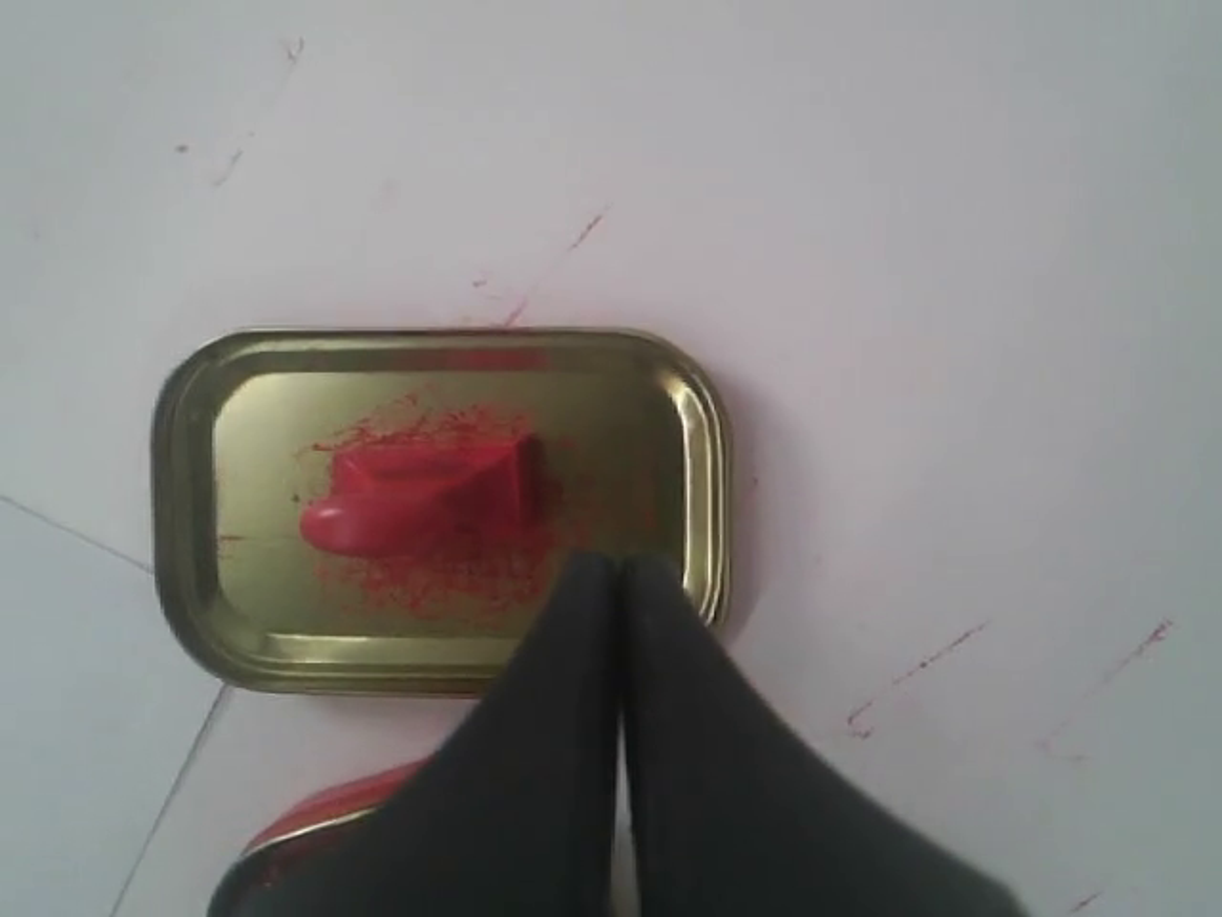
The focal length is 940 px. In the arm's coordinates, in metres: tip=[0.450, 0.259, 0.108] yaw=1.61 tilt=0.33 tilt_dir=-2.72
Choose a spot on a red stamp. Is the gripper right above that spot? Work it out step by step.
Red stamp: at (422, 493)
Going straight down, the gripper lands at: (652, 533)
Offset right in the image ≈ -0.054 m
Offset up in the image ≈ 0.007 m
Image right, in the arm's axes = (cos(yaw), sin(yaw)) = (cos(1.61), sin(1.61)) = (-0.039, 0.999)
Image up, in the arm's axes = (-sin(yaw), cos(yaw)) = (-0.999, -0.039)
Move = offset right * image right + offset up * image up = -0.054 * (-0.039, 0.999) + 0.007 * (-0.999, -0.039) = (-0.005, -0.054) m
Goal = tip + move = (0.450, 0.259) + (-0.005, -0.054) = (0.445, 0.205) m
Length of the move = sqrt((-0.005)^2 + (-0.054)^2) = 0.054 m
Lined up (within 0.02 m)? 0.054 >= 0.02, so no
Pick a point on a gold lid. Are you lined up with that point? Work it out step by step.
Gold lid: at (642, 411)
Going straight down, the gripper lands at: (652, 533)
Offset right in the image ≈ -0.003 m
Offset up in the image ≈ 0.028 m
Image right, in the arm's axes = (cos(yaw), sin(yaw)) = (cos(1.61), sin(1.61)) = (-0.039, 0.999)
Image up, in the arm's axes = (-sin(yaw), cos(yaw)) = (-0.999, -0.039)
Move = offset right * image right + offset up * image up = -0.003 * (-0.039, 0.999) + 0.028 * (-0.999, -0.039) = (-0.028, -0.004) m
Goal = tip + move = (0.450, 0.259) + (-0.028, -0.004) = (0.422, 0.255) m
Length of the move = sqrt((-0.028)^2 + (-0.004)^2) = 0.028 m
Lined up (within 0.02 m)? 0.028 >= 0.02, so no
